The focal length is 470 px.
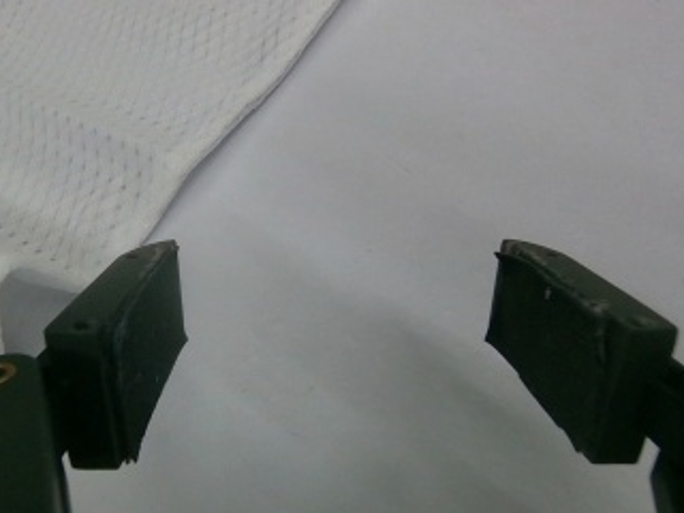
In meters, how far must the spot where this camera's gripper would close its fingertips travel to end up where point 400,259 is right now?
0.032

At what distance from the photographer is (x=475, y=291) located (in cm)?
13.3

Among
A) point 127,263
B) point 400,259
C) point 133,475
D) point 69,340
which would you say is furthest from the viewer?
point 400,259

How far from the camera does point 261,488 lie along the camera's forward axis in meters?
0.111

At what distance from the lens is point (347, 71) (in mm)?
178

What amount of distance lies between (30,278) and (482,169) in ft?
0.486

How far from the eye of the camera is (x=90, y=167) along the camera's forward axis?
160 mm

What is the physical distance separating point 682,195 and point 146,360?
0.154 metres

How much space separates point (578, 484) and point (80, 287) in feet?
0.473

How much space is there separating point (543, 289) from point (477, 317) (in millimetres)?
49

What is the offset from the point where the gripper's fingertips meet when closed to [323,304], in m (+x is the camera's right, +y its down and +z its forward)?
(-0.007, 0.007, 0.021)

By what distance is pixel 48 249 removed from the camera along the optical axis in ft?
0.476

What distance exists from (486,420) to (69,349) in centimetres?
9.5

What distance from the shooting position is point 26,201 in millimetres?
155

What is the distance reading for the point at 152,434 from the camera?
119 millimetres

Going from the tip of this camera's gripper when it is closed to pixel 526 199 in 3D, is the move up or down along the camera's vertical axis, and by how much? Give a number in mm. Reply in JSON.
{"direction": "up", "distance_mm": 24}

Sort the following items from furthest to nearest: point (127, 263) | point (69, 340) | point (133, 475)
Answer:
point (133, 475) → point (127, 263) → point (69, 340)

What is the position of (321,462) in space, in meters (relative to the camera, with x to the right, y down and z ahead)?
(-0.005, 0.051, 0.114)

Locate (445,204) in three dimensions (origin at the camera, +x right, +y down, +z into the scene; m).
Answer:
(0.032, -0.016, 0.148)

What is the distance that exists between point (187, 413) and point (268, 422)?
0.022 m

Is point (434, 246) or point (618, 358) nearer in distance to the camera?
point (618, 358)

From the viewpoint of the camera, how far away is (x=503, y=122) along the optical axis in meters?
0.162

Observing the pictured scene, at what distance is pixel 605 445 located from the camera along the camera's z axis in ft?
0.237

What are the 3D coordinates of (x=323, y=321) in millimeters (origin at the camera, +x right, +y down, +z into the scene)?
(-5, 18, 131)

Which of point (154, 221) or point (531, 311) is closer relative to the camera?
point (531, 311)

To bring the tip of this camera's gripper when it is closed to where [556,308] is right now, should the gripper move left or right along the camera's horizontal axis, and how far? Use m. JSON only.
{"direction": "right", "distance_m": 0.034}
